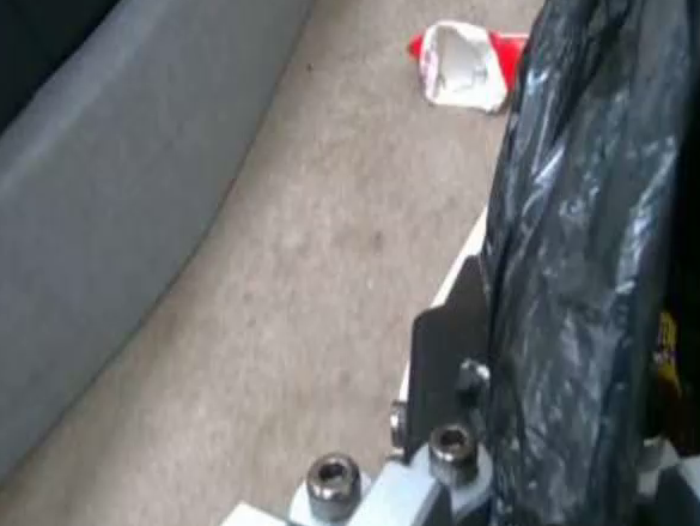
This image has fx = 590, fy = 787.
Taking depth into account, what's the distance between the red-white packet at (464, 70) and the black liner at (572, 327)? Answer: Approximately 57.6 centimetres.
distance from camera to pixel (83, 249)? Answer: Approximately 52.4 centimetres.
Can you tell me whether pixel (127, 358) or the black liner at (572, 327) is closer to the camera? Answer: The black liner at (572, 327).
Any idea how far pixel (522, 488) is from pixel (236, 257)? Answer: Approximately 54.4 centimetres.
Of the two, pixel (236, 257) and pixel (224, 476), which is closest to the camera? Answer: Pixel (224, 476).
